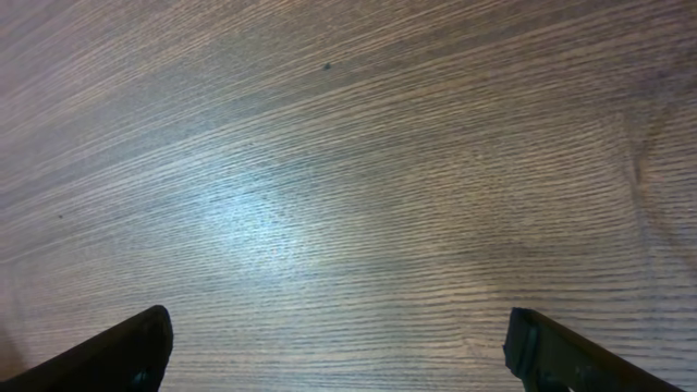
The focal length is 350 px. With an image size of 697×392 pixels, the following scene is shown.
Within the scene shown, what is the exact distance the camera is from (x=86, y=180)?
26.8 centimetres

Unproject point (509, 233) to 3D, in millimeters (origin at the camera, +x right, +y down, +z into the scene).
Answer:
(74, 17, 159)

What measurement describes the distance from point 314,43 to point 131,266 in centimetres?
19.8

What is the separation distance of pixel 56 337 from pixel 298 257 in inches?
9.26

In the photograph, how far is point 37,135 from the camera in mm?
292

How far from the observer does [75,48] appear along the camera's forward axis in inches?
10.77

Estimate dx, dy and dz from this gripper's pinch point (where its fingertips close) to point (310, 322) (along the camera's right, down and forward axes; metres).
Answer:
(-0.019, 0.036, 0.101)

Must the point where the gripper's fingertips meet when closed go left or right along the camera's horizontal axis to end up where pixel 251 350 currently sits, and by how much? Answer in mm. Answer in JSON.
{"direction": "left", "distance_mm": 56}

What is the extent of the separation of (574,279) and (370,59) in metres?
0.14

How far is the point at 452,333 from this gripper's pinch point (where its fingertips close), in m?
0.10

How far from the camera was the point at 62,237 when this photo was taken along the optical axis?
0.913 ft

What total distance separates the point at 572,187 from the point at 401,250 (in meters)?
0.08

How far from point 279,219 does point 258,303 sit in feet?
0.17

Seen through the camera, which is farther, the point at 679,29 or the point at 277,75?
the point at 277,75

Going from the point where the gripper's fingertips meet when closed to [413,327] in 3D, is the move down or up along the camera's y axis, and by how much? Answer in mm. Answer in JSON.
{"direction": "down", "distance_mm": 31}

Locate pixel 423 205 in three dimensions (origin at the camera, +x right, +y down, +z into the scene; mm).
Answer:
(38, 5, 174)

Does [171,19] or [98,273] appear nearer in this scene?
[171,19]

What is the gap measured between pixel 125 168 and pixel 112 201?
28 mm

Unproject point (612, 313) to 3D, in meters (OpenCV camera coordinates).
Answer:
(0.111, 0.049, 0.145)

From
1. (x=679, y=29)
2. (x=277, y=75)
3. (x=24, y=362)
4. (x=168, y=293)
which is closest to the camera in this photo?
(x=679, y=29)

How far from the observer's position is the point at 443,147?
0.17 meters

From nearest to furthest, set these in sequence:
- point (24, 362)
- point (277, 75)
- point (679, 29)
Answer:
point (679, 29)
point (277, 75)
point (24, 362)

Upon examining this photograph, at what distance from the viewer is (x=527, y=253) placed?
0.16m

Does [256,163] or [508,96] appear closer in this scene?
[508,96]

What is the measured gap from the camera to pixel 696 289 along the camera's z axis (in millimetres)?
135

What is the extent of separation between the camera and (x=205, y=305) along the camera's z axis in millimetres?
224

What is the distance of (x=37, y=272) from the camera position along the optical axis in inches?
11.43
